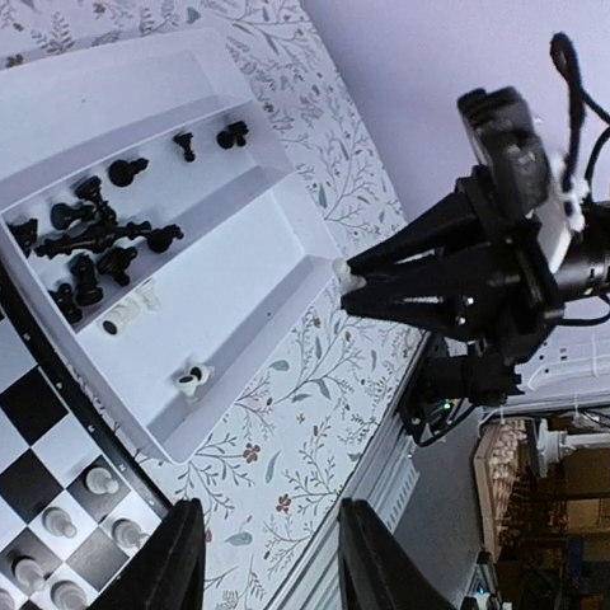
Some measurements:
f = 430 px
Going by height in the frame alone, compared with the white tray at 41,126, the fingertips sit lower.
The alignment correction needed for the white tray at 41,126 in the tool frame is 6.2 in to the left and 3.4 in up.
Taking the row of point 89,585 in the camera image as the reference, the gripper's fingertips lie above it.
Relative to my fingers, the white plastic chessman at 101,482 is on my left.
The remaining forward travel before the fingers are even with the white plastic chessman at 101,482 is 3.5 in.
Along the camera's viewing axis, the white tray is 9.8 in out.
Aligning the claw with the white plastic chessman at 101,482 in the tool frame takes 3.8 in to the left and 3.9 in down.
